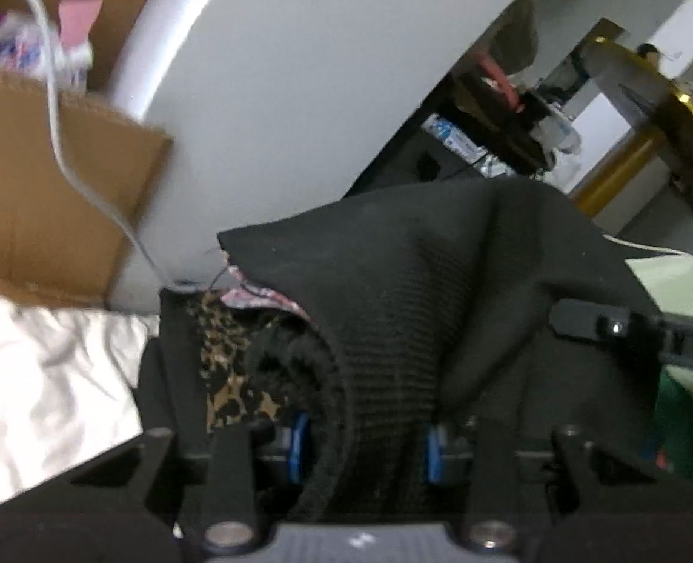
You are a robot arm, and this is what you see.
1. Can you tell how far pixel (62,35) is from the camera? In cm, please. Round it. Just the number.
31
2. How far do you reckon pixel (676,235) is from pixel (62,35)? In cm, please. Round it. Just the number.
242
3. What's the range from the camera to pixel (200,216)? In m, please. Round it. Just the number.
0.41
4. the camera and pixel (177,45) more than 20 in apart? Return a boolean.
false
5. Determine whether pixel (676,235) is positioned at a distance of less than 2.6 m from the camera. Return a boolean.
true
